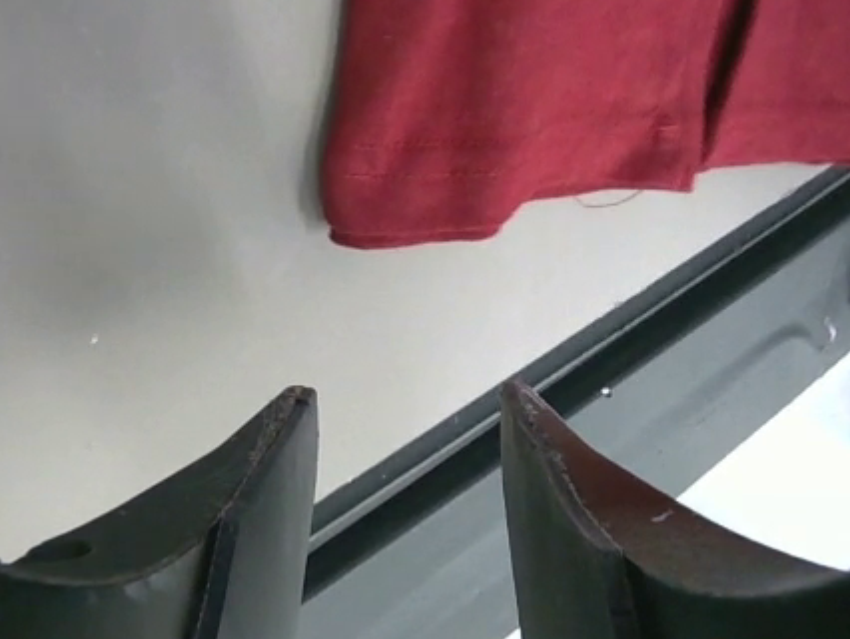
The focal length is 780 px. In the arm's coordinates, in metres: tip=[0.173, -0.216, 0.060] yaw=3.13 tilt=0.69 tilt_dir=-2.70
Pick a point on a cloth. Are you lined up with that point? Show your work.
Cloth: pixel (591, 2)
Going straight down, the gripper lands at: (277, 286)
Error right in the image ≈ 0.087 m
Error up in the image ≈ 0.054 m
Image right, in the arm's axes = (cos(yaw), sin(yaw)) = (cos(3.13), sin(3.13)) = (-1.000, 0.012)
Image up, in the arm's axes = (-sin(yaw), cos(yaw)) = (-0.012, -1.000)
Move = error right · image right + error up · image up = 0.087 · (-1.000, 0.012) + 0.054 · (-0.012, -1.000) = (-0.088, -0.053) m
Target = tip + move = (0.173, -0.216) + (-0.088, -0.053) = (0.085, -0.269) m
Length of the move = √((-0.088)² + (-0.053)²) = 0.103 m
Lined up (within 0.02 m)? 0.103 ≥ 0.02, so no
